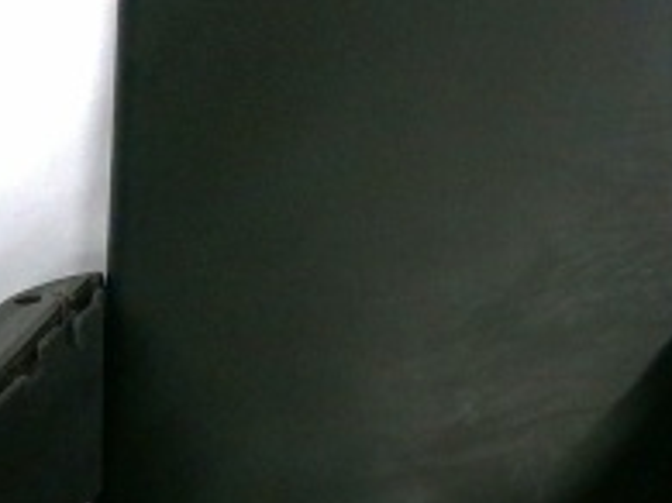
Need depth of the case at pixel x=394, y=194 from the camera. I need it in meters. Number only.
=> 0.094
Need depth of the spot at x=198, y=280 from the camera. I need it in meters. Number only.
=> 0.092
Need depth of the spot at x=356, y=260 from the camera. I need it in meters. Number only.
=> 0.092
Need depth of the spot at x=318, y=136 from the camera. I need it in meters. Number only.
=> 0.095
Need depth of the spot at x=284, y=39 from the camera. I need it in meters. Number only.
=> 0.098
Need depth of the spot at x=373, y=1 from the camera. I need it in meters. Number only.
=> 0.099
